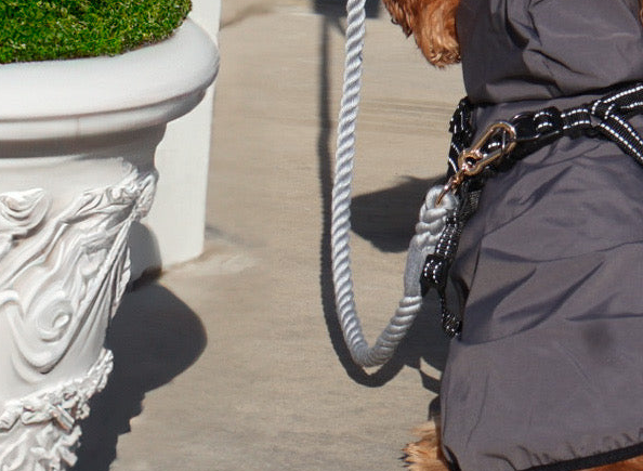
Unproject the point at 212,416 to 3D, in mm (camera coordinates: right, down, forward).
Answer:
(-246, 409, 3532)

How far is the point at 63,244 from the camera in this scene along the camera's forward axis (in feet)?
7.89

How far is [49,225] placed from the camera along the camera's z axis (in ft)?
7.77

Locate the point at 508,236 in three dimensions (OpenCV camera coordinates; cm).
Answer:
(36, 0, 301)

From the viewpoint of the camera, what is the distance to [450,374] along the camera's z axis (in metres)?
3.02

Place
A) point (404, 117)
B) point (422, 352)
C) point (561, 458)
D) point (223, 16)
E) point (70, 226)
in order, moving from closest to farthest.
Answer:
point (70, 226)
point (561, 458)
point (422, 352)
point (404, 117)
point (223, 16)

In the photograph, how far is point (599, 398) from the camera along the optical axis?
9.34 ft

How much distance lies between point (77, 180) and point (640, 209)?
1142 mm

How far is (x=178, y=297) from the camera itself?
4318 mm

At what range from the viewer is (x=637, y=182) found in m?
3.01

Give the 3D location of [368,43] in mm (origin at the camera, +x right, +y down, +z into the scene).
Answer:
(244, -993, 8072)

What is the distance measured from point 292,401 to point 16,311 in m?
1.36

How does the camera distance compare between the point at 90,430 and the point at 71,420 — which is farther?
the point at 90,430

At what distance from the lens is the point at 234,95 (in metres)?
6.70

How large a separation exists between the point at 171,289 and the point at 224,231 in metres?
0.58

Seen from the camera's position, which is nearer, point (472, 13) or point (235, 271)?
point (472, 13)

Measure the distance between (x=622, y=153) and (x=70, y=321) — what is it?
1.18 m

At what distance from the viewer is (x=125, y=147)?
2.46 meters

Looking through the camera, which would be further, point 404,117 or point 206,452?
point 404,117

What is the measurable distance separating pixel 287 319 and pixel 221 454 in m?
0.89

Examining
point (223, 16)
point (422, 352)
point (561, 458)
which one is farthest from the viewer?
point (223, 16)

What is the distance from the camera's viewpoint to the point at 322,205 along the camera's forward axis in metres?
5.28

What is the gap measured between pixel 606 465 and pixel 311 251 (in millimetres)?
2008
